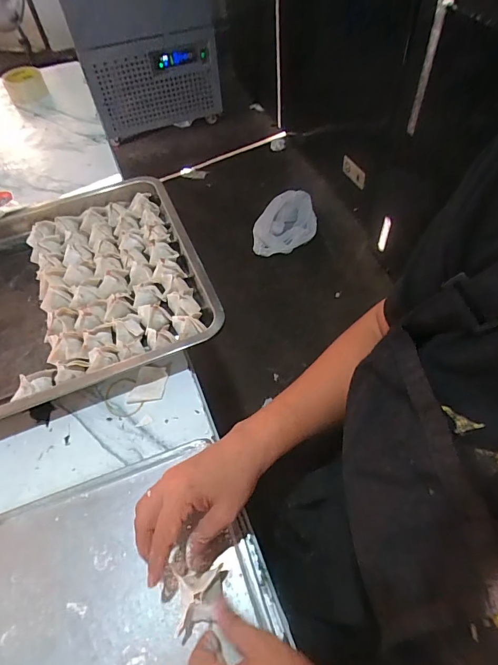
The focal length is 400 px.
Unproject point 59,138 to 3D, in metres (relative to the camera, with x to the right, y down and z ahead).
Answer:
(-0.431, -0.440, 0.908)

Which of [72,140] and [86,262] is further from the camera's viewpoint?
[72,140]

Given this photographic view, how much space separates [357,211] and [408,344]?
4.713ft

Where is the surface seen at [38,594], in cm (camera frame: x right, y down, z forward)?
(-19.9, 24.7, 37.8)

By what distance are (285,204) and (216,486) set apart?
4.765 ft

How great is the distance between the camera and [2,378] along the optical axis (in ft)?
1.751

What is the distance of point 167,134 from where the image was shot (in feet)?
6.936

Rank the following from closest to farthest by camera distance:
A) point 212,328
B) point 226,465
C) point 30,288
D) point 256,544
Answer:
point 226,465
point 256,544
point 212,328
point 30,288

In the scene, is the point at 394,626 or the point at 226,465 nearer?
the point at 394,626

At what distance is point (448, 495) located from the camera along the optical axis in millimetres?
240

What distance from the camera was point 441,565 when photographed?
0.742 feet

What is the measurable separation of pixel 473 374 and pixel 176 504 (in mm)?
247

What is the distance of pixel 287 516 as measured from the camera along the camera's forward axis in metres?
0.444

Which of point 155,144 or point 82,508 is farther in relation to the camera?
point 155,144

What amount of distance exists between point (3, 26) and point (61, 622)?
8.690 ft

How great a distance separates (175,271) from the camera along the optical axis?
592mm

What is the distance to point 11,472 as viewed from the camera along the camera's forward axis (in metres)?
0.455

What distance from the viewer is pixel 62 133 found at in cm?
91.9

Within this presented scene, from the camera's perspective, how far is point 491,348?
248 mm

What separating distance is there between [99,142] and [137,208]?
31.1 cm

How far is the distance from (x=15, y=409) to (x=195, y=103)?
2.105 meters

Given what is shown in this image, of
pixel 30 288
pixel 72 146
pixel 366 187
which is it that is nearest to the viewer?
pixel 30 288

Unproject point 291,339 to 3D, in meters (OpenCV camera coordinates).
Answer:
(0.173, 0.027, 1.612)
